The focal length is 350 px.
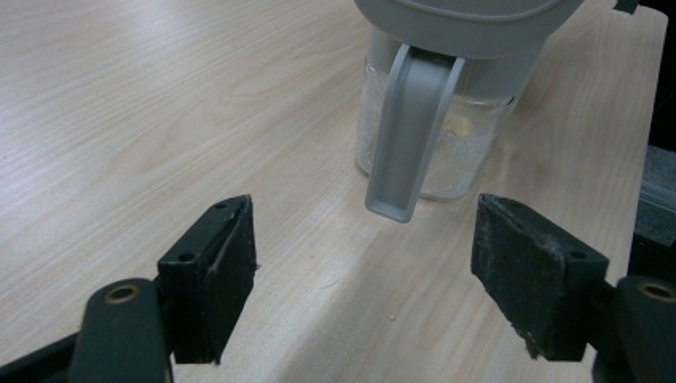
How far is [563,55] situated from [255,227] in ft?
1.05

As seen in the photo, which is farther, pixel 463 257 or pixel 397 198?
pixel 463 257

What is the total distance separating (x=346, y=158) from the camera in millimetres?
214

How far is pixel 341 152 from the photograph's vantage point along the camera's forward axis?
21.7cm

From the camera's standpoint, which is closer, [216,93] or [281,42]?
[216,93]

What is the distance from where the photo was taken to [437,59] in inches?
4.69

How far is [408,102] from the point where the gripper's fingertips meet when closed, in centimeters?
4.3

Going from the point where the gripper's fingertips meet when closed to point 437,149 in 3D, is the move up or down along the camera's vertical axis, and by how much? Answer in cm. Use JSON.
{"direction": "up", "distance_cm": 2.8}

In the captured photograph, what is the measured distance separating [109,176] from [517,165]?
24.4cm

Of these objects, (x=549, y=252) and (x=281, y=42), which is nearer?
(x=549, y=252)

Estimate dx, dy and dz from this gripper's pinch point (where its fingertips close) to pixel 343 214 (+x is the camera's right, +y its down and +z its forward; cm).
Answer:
(-0.7, 0.5, 7.2)

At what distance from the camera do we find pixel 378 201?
152 millimetres

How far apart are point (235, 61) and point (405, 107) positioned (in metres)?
0.21

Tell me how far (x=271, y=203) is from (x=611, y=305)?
0.15m

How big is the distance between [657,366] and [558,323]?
2.0cm

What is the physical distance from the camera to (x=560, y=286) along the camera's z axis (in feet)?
0.22

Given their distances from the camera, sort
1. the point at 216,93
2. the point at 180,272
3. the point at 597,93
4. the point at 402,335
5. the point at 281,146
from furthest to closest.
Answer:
the point at 597,93 > the point at 216,93 > the point at 281,146 > the point at 402,335 > the point at 180,272

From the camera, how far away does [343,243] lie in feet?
0.57

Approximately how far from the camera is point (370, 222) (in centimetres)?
18.2

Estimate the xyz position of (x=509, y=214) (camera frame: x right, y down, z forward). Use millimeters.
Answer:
(41, 6, 83)

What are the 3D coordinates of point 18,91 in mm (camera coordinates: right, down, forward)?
(-228, -71, 245)

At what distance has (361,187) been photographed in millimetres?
198

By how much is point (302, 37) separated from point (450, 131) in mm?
218

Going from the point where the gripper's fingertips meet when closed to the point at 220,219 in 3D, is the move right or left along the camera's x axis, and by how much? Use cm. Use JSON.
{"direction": "left", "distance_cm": 3.7}

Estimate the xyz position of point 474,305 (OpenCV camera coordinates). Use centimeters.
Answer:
(6.1, 5.1, 15.5)

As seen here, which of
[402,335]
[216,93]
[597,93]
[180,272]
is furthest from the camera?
[597,93]

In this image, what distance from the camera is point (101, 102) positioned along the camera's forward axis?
241 mm
